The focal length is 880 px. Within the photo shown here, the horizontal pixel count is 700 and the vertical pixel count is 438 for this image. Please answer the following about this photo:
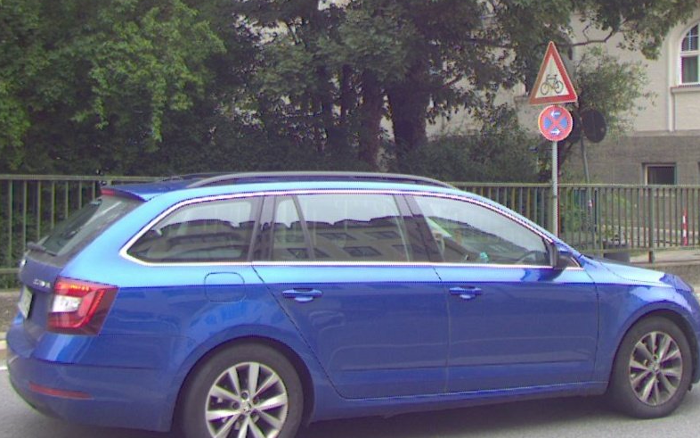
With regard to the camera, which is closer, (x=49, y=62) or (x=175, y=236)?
(x=175, y=236)

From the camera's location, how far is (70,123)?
13791 mm

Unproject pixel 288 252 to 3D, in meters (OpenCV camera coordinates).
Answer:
(-0.32, 0.17, 4.51)

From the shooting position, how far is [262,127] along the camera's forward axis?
51.3 feet

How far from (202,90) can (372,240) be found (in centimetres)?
1059

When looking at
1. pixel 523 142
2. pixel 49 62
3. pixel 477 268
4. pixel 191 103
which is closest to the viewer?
pixel 477 268

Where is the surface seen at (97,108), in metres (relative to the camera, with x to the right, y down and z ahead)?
(-3.56, -1.49, 12.13)

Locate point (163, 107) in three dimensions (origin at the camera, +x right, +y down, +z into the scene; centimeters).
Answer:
(-308, -176, 1425)

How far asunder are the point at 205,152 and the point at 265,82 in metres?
2.60

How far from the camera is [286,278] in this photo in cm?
454

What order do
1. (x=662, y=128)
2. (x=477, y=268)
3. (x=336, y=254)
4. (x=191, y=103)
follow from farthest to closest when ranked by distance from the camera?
(x=662, y=128), (x=191, y=103), (x=477, y=268), (x=336, y=254)

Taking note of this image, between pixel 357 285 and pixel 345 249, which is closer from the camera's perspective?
pixel 357 285

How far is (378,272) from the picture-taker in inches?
188

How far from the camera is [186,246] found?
4499 millimetres

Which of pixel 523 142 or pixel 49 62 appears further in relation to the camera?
pixel 523 142

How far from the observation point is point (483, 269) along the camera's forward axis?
517cm

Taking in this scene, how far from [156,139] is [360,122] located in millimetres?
3864

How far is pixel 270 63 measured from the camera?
1367 centimetres

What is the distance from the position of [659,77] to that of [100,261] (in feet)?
80.4

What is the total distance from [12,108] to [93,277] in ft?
30.9

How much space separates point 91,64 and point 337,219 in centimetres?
762

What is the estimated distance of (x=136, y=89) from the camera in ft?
45.7

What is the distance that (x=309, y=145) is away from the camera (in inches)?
640
